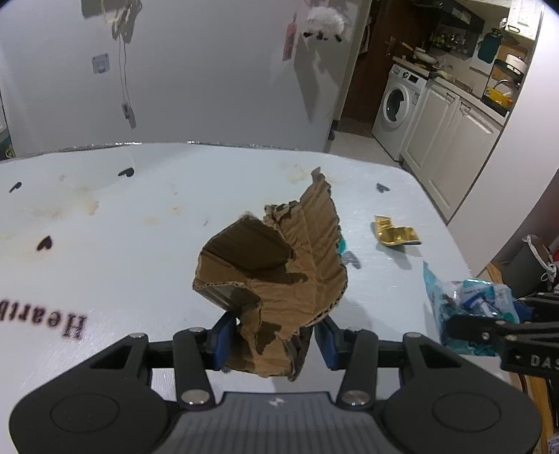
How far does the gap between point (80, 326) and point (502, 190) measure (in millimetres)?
1672

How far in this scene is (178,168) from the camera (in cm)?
40.1

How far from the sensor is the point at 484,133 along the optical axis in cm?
120.5

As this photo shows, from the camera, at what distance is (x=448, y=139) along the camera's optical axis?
5.104 ft

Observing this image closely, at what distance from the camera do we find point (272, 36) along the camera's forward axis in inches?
21.84

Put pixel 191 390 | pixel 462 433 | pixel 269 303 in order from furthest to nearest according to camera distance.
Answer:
pixel 269 303 > pixel 191 390 > pixel 462 433

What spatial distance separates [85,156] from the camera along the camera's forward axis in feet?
1.328

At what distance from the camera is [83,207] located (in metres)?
0.314

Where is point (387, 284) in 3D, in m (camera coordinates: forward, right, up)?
(0.296, 0.126, -0.065)

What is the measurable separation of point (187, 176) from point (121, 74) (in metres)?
0.495

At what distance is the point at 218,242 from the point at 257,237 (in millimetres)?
20

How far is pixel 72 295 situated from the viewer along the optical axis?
221 millimetres

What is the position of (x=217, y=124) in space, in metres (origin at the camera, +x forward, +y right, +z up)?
(0.718, -0.172, 0.294)

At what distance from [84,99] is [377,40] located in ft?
8.899

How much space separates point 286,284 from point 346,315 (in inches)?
5.80

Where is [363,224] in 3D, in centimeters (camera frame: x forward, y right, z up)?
(36.7, 11.7, 0.5)

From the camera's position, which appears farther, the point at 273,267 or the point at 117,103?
the point at 117,103

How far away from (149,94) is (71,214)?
0.483 metres

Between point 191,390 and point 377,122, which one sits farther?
point 377,122

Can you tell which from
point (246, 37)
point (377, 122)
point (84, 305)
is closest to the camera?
point (84, 305)

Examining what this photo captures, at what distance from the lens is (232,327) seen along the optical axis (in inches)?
4.60

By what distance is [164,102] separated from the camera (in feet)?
2.138
